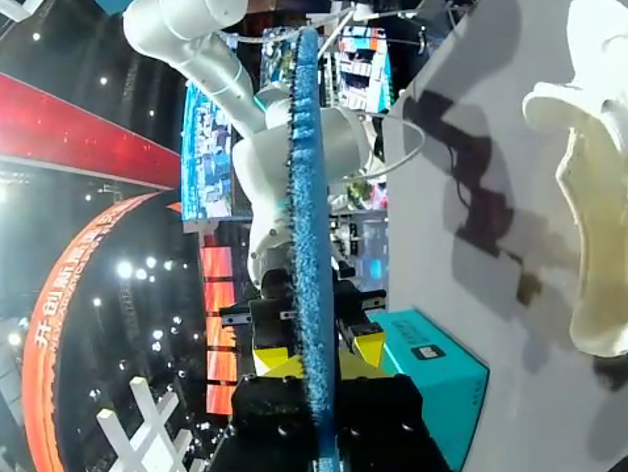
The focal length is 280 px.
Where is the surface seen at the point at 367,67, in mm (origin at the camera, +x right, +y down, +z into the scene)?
(470, -1620, 2284)

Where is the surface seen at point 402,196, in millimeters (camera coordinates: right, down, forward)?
(260, -119, 790)

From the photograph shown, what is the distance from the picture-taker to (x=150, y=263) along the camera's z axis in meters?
4.643

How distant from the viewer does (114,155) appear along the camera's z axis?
3.266 meters

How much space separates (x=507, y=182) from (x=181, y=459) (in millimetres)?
6716

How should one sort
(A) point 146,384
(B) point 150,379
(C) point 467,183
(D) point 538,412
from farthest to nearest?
(B) point 150,379 → (A) point 146,384 → (C) point 467,183 → (D) point 538,412

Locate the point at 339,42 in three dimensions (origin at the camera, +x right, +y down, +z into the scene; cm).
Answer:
(20.5, -192.5, 227.5)

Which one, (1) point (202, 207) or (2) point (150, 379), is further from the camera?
(2) point (150, 379)

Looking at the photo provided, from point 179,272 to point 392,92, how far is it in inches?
206.87

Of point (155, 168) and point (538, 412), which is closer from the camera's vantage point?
point (538, 412)

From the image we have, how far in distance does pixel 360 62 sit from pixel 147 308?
516.8 centimetres

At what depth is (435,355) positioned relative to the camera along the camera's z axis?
43.5 cm

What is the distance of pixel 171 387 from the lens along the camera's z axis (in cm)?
471.3

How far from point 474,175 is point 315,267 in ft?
1.454

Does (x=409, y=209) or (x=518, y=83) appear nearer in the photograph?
(x=518, y=83)

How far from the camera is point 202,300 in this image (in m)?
6.107

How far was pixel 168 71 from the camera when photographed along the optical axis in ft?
14.361

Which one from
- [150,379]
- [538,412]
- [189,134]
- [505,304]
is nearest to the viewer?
[538,412]

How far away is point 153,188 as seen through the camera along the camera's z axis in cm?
465.9

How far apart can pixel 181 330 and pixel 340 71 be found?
5673 millimetres

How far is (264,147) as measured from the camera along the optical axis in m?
0.332

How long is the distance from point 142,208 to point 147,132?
4.590ft

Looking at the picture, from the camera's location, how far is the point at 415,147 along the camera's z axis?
25.52 inches
